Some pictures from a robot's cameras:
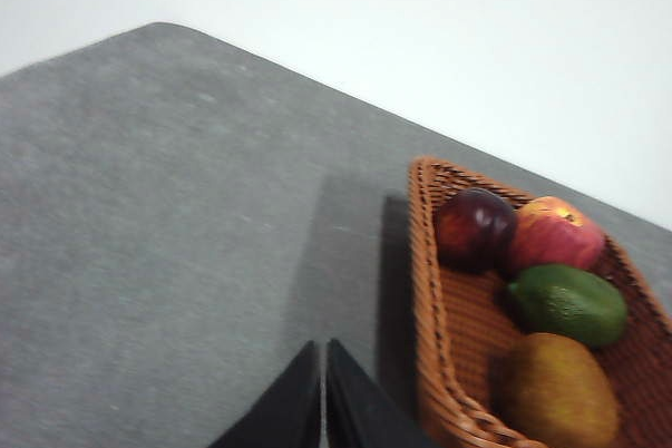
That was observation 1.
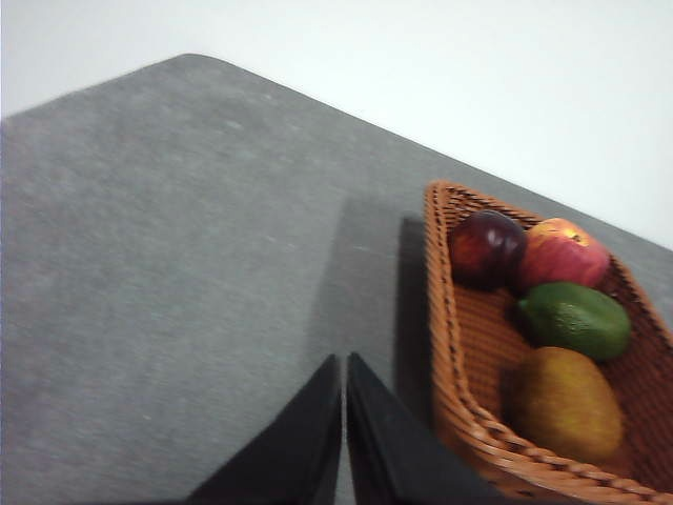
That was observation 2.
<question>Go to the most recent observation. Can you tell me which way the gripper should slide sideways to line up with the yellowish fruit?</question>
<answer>Right.</answer>
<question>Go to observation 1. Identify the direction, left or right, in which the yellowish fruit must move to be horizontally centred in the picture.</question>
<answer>Left.</answer>
